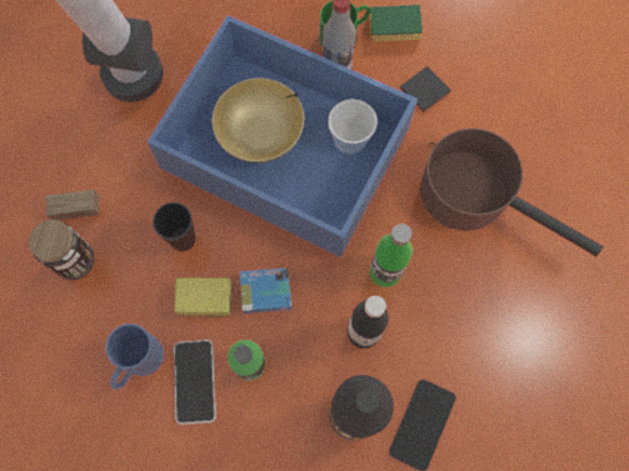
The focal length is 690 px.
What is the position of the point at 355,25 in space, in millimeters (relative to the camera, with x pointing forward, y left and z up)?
(1378, -81, 415)

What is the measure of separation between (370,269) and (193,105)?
1.545 feet

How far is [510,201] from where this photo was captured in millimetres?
1239

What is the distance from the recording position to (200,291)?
123.7 centimetres

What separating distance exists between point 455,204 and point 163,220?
554 mm

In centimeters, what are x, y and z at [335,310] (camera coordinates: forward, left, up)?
(127.1, -3.9, -13.9)

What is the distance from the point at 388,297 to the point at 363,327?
0.611 feet

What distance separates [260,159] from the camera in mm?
1339

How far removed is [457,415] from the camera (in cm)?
121.5

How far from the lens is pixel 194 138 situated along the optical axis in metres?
1.374

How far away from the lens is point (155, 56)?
1.395m

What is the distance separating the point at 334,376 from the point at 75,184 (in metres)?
0.632

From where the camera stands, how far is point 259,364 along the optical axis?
3.766 ft

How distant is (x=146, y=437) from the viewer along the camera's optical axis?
1.195 meters

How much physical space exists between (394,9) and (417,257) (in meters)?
0.527

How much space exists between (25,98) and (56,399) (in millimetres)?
627

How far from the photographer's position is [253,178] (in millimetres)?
1348

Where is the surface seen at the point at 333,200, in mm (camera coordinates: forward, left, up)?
(1335, -36, 67)
